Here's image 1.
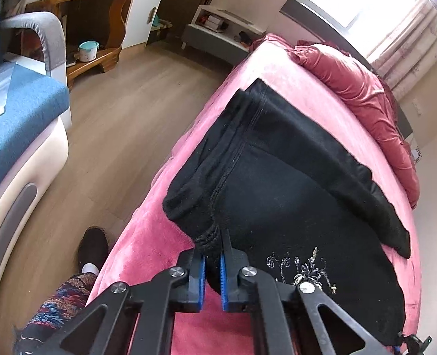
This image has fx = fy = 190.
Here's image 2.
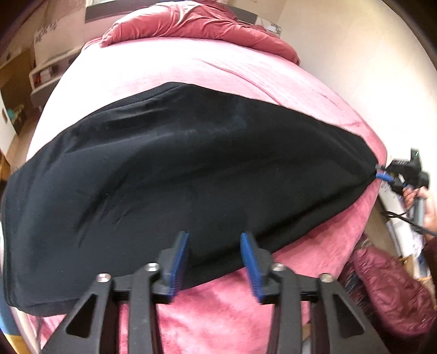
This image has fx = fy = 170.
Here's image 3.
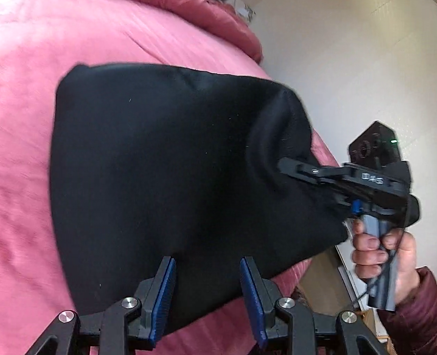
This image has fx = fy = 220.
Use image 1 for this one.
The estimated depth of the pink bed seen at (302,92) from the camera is 46.8 cm.
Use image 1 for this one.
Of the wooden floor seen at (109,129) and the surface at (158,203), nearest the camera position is the surface at (158,203).
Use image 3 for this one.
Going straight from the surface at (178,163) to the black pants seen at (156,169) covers 2.0 cm.
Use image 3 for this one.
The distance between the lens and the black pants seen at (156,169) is 17.7 cm.
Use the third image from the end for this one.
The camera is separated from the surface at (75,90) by 67.7 cm.
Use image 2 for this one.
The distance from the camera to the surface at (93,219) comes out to 12.8 cm.
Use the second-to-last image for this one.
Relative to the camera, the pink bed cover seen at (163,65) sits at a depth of 34.5 cm.
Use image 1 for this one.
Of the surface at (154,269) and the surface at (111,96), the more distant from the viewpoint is the surface at (111,96).
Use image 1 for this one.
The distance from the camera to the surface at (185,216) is 12.5 cm.
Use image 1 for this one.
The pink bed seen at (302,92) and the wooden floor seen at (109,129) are 72.5 cm apart.
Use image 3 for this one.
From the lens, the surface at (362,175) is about 13.2 cm away.
